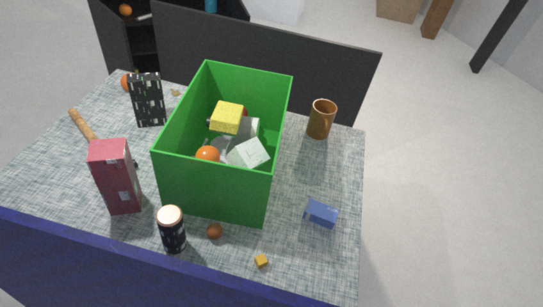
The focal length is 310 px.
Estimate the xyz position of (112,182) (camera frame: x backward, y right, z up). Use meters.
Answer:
(-0.688, -0.350, -0.064)

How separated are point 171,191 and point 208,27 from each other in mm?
859

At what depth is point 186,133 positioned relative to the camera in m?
0.852

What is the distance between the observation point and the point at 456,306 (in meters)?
1.342

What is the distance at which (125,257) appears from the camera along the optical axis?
0.506 m

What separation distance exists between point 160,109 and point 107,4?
1202 millimetres

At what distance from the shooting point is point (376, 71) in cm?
264.1

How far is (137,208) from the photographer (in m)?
0.776

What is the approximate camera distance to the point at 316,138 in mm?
1051

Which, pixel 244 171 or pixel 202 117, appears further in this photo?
pixel 202 117

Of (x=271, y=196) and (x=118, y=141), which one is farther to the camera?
(x=271, y=196)

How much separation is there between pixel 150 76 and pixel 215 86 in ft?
0.612

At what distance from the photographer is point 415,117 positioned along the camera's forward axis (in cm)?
225.4

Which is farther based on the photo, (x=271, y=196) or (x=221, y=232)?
(x=271, y=196)

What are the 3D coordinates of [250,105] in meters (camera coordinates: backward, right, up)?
(-0.996, -0.068, 0.152)

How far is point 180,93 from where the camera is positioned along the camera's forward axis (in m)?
1.131

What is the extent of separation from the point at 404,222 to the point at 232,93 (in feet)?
3.808
